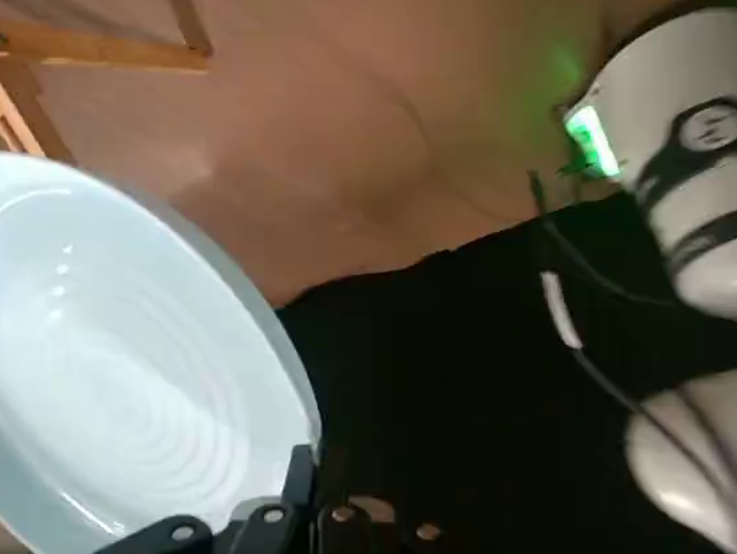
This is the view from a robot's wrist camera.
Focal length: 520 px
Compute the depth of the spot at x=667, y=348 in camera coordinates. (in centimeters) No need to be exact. ~58 cm
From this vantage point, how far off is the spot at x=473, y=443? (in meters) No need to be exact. ~0.64 m
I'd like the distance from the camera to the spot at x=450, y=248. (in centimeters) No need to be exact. ~76 cm
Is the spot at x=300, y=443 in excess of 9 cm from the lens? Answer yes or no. yes
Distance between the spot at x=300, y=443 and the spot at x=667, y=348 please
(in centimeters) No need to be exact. ~56 cm
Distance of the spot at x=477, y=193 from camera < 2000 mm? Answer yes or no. yes
